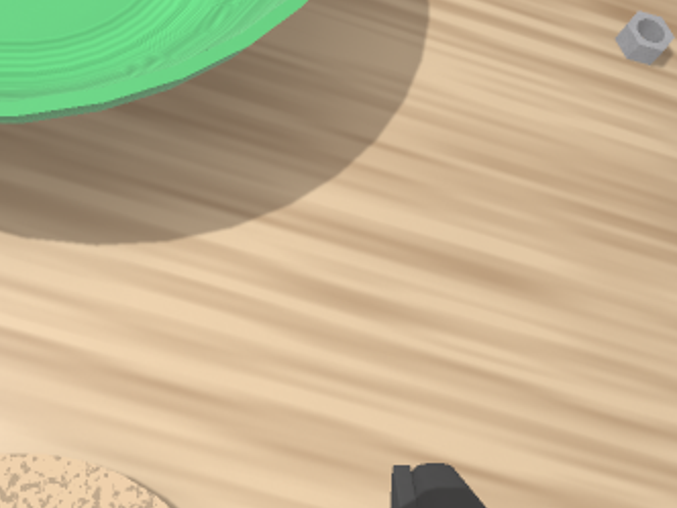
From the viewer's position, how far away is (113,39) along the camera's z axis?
17.6 centimetres

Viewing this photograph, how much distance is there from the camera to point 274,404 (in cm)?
15.5

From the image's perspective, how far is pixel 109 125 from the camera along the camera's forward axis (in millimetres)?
172

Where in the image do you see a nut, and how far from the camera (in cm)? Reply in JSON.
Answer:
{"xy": [649, 33], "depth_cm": 21.9}

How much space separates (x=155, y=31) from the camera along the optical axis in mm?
177

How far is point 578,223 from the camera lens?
0.190 m

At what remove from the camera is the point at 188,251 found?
164 millimetres

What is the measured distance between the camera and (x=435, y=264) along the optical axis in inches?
6.94

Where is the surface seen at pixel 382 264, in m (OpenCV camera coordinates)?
(0.010, 0.002, 0.173)

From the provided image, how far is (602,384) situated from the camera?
0.173 meters
